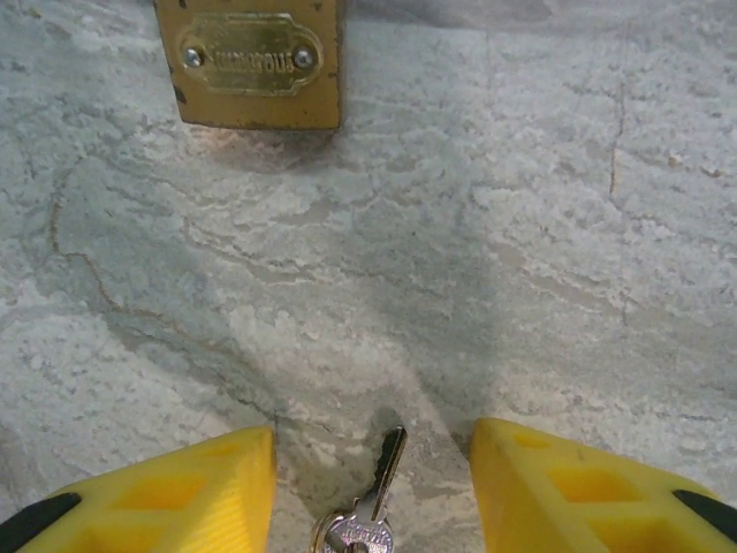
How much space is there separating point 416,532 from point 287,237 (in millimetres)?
69

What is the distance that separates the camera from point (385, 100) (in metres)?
0.087

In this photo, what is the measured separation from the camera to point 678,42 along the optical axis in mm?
83

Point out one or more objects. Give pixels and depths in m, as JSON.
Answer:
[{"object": "silver key", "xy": [375, 498], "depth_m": 0.096}]

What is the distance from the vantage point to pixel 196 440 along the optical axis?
97 millimetres

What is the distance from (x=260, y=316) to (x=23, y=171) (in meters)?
0.057

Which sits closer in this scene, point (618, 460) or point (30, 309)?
point (618, 460)

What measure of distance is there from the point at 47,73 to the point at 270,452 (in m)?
0.088

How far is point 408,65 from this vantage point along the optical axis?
86 mm

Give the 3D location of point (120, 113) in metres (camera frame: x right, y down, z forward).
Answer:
(-0.050, -0.033, 0.089)

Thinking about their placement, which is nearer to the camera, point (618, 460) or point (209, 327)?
point (618, 460)

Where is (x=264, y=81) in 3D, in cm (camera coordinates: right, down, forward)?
(-1.7, -3.2, 7.3)

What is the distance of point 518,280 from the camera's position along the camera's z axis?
0.090 meters

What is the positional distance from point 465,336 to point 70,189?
87 millimetres

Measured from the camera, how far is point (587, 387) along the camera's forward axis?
9.2cm

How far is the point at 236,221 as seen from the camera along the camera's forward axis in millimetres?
91

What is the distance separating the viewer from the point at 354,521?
0.097 meters
